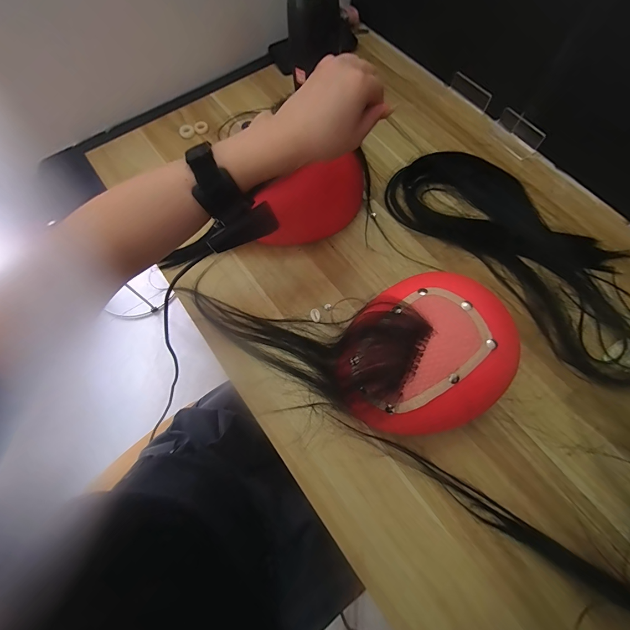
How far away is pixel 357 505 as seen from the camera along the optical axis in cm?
35.0

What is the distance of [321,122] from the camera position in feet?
0.900

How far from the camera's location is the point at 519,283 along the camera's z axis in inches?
17.10

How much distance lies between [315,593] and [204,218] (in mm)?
571

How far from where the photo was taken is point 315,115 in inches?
10.70

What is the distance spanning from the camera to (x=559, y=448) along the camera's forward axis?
0.360 m

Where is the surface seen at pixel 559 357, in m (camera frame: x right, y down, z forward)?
(0.302, 0.053, 0.393)

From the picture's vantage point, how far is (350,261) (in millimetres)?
453

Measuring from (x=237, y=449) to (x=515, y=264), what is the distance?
51.2 centimetres

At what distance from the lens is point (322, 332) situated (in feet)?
1.343

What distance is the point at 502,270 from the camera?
0.444m

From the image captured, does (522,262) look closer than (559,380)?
No

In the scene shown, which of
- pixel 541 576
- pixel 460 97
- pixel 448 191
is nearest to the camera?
pixel 541 576

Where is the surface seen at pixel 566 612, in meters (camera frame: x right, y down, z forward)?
(0.239, 0.283, 0.302)

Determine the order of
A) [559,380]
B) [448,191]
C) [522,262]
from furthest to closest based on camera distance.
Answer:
[448,191] > [522,262] > [559,380]

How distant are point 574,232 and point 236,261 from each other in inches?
19.09

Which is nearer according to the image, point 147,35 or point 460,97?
point 147,35

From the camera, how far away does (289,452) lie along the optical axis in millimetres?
363

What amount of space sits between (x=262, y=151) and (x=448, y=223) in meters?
0.311

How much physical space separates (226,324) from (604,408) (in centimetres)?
46.7

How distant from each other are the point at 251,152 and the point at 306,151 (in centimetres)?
5.1

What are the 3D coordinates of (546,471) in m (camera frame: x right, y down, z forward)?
(0.256, 0.174, 0.352)
